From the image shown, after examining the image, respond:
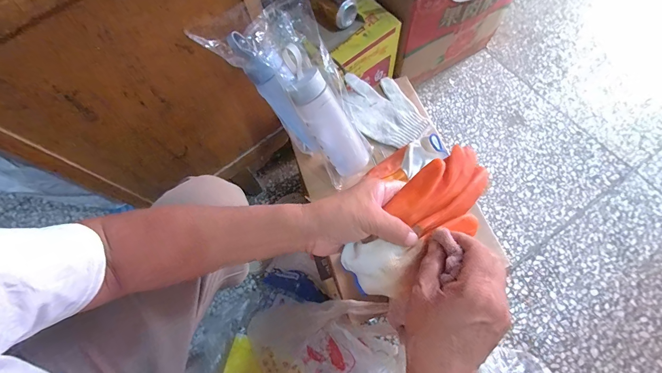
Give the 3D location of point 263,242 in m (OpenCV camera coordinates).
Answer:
(-0.066, 0.055, 0.296)

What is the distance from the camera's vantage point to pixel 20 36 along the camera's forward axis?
316 mm

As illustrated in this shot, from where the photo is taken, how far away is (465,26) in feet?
2.646

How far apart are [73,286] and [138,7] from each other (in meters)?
0.316

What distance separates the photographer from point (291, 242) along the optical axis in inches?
11.67

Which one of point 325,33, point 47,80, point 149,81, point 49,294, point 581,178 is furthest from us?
point 581,178

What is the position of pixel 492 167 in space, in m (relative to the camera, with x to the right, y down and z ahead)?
(0.473, -0.056, 0.883)

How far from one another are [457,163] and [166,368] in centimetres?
43.8

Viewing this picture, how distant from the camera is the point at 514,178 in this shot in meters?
0.862

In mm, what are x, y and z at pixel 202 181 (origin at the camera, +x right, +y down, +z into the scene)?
(-174, -6, 407)

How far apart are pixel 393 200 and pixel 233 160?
1.553 feet

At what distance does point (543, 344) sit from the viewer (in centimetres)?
69.7

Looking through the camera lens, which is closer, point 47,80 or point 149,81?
point 47,80

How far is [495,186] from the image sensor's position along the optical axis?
86.0cm

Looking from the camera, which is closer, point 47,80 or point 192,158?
point 47,80

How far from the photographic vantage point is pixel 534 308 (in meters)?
0.726

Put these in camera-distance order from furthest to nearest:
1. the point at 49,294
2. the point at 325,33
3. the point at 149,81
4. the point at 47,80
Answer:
1. the point at 325,33
2. the point at 149,81
3. the point at 47,80
4. the point at 49,294

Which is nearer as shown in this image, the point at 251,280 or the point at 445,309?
the point at 445,309

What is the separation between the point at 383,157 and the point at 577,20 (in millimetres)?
1092

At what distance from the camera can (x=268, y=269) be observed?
2.595ft

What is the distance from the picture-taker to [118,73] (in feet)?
1.296

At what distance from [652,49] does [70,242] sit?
1.632m

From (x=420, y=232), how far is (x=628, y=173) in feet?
3.043
